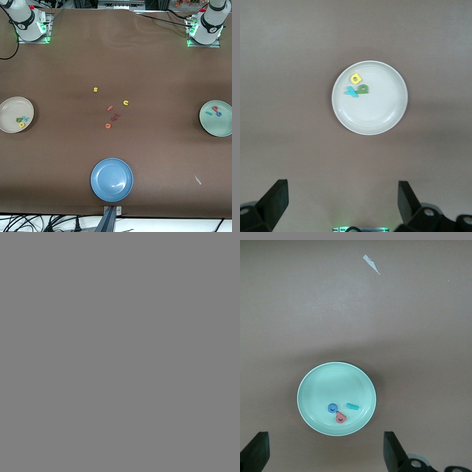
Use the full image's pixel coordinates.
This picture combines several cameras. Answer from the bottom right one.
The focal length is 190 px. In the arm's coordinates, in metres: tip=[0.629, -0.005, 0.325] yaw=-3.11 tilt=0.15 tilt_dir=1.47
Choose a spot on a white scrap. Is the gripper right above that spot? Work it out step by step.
White scrap: pixel (371, 263)
Spot straight below the gripper: (337, 356)
Gap right in the image ≈ 0.082 m
Gap up in the image ≈ 0.216 m
Image right, in the arm's axes = (cos(yaw), sin(yaw)) = (cos(-3.11), sin(-3.11)) = (-1.000, -0.032)
Image up, in the arm's axes = (-sin(yaw), cos(yaw)) = (0.032, -1.000)
Move = gap right · image right + gap up · image up = 0.082 · (-1.000, -0.032) + 0.216 · (0.032, -1.000) = (-0.075, -0.219) m
New position = tip + move = (0.629, -0.005) + (-0.075, -0.219) = (0.554, -0.224) m
Length of the move = √((-0.075)² + (-0.219)²) = 0.231 m
Lined up (within 0.02 m)? 0.231 ≥ 0.02, so no
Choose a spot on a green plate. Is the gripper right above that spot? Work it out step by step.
Green plate: pixel (327, 385)
Spot straight below the gripper: (337, 356)
Gap right in the image ≈ -0.025 m
Gap up in the image ≈ -0.074 m
Image right, in the arm's axes = (cos(yaw), sin(yaw)) = (cos(-3.11), sin(-3.11)) = (-1.000, -0.032)
Image up, in the arm's axes = (-sin(yaw), cos(yaw)) = (0.032, -1.000)
Move = gap right · image right + gap up · image up = -0.025 · (-1.000, -0.032) + (-0.074) · (0.032, -1.000) = (0.023, 0.075) m
New position = tip + move = (0.629, -0.005) + (0.023, 0.075) = (0.652, 0.070) m
Length of the move = √(0.023² + 0.075²) = 0.078 m
Lined up (within 0.02 m)? 0.078 ≥ 0.02, so no
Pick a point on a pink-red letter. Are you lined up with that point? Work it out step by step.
Pink-red letter: pixel (341, 418)
Spot straight below the gripper: (337, 356)
Gap right in the image ≈ 0.008 m
Gap up in the image ≈ -0.163 m
Image right, in the arm's axes = (cos(yaw), sin(yaw)) = (cos(-3.11), sin(-3.11)) = (-1.000, -0.032)
Image up, in the arm's axes = (-sin(yaw), cos(yaw)) = (0.032, -1.000)
Move = gap right · image right + gap up · image up = 0.008 · (-1.000, -0.032) + (-0.163) · (0.032, -1.000) = (-0.013, 0.163) m
New position = tip + move = (0.629, -0.005) + (-0.013, 0.163) = (0.616, 0.158) m
Length of the move = √((-0.013)² + 0.163²) = 0.164 m
Lined up (within 0.02 m)? 0.164 ≥ 0.02, so no
